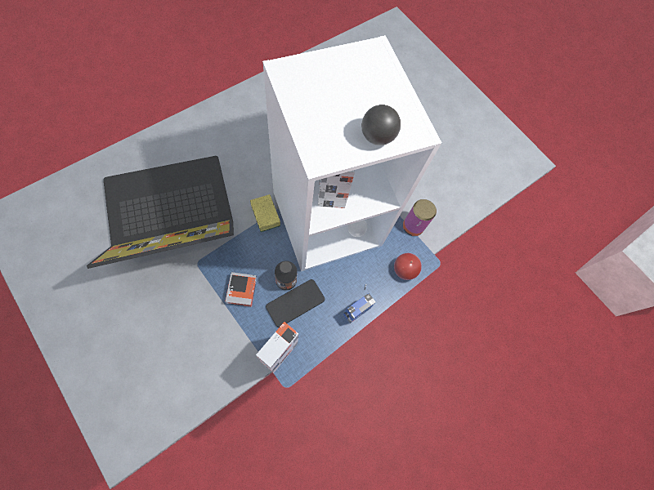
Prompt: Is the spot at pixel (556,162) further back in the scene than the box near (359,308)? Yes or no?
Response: yes

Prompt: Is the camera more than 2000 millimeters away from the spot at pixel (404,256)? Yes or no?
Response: no

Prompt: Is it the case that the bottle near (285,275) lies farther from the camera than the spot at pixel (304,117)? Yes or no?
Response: yes

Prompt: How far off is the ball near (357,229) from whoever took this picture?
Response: 1163 millimeters

